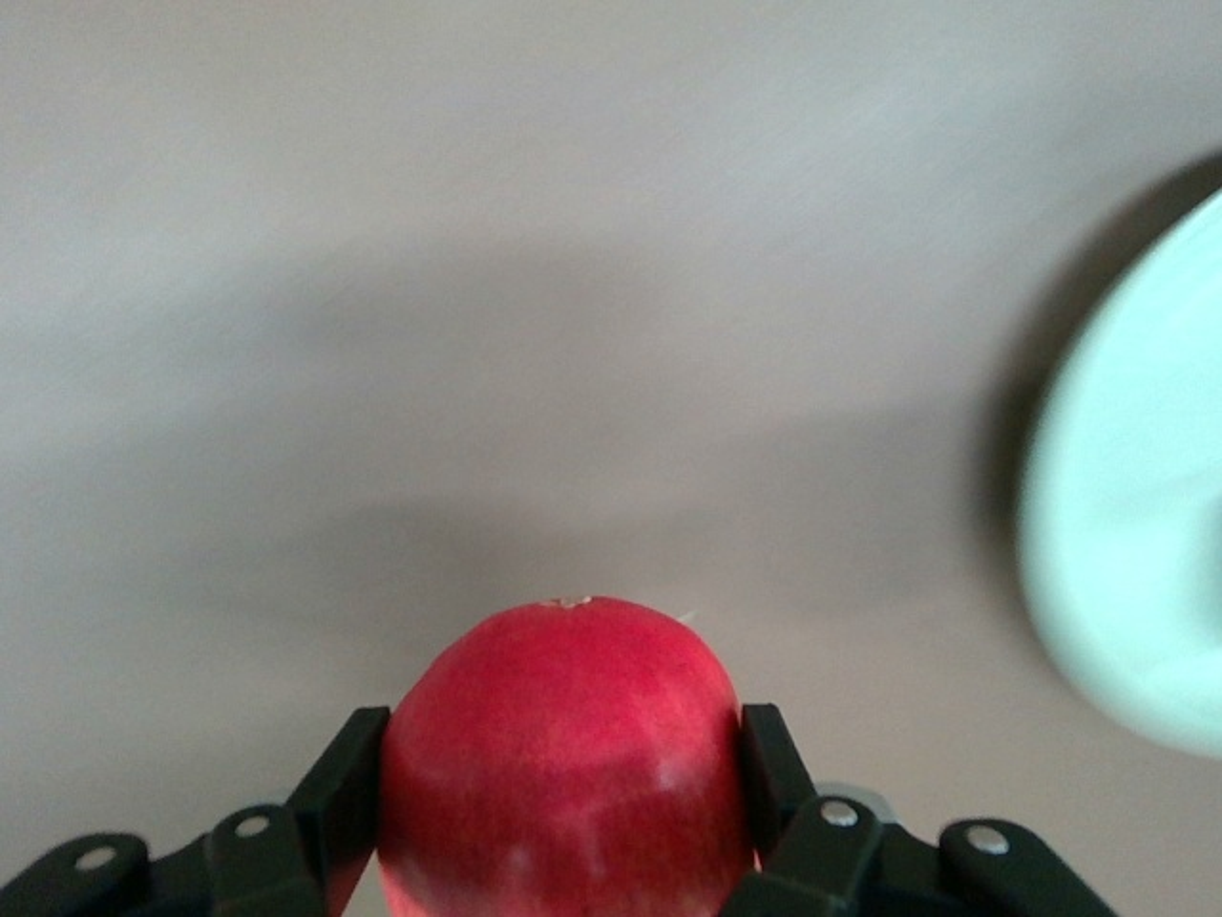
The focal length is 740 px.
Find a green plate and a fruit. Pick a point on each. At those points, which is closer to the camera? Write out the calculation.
Green plate: at (1121, 478), depth: about 25.7 cm
Fruit: at (562, 749), depth: about 12.7 cm
Depths: 12.7 < 25.7
Answer: fruit
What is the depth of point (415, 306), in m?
0.246
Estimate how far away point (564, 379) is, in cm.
25.3
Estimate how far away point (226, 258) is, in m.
0.241
